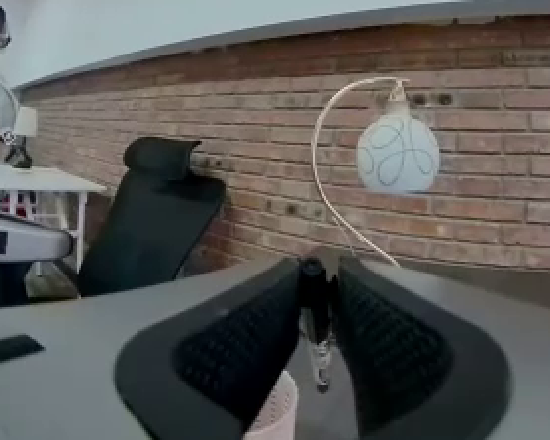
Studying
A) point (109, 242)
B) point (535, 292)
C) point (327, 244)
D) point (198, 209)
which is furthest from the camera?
point (109, 242)

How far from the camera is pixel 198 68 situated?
117.2cm

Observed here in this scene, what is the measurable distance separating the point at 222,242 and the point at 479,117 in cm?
96.4

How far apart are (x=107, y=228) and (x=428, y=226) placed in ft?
3.67

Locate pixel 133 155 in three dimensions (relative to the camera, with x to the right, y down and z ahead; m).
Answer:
(-0.555, -0.221, 1.127)

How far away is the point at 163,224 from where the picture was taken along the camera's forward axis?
105.6 centimetres

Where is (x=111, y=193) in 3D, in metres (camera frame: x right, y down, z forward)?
(-0.901, -0.103, 1.619)

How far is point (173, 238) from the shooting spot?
40.07 inches

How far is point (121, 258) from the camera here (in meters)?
1.07

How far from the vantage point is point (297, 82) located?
0.92 m

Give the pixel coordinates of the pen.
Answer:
(311,312)

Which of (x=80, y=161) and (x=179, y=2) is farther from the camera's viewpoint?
(x=80, y=161)

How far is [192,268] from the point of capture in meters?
1.29

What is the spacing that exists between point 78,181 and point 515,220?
2009mm

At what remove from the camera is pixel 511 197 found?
2.072 feet

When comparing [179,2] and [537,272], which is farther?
[179,2]

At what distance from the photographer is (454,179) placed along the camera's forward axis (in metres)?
0.70

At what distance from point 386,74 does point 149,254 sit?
3.132 ft
